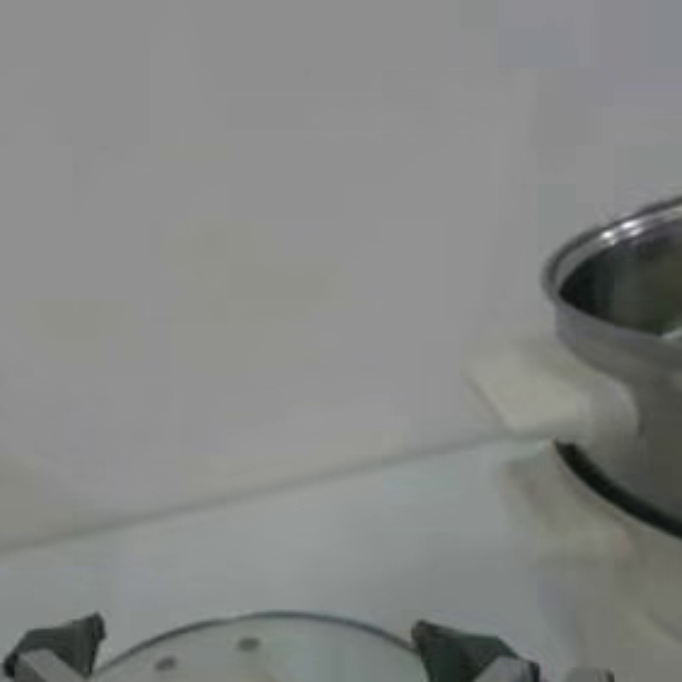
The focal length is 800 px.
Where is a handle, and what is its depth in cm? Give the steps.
Pixel: (552, 400)
Endpoints: (487, 404), (618, 381)
Size in pixels = √((618 - 487)² + (404 - 381)²) = 133 px
Real size ≈ 4.8 cm
Depth = focal length × real size / size in pixels = 800 × 4.8 / 133 = 28.9 cm
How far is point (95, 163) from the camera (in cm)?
59.1
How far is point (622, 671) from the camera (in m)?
0.368
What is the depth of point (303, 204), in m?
0.603
